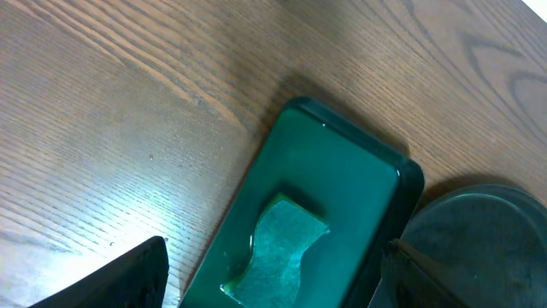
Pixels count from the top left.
### How far is the green tray at (342, 172) from the end of the gripper fingers?
[A] 0.50 m
[B] 0.35 m
[C] 0.17 m
[D] 0.25 m
[D] 0.25 m

### What's the distance between the gripper's fingertips and the sponge at (278, 251)?
[A] 0.20 m
[B] 0.10 m
[A] 0.20 m

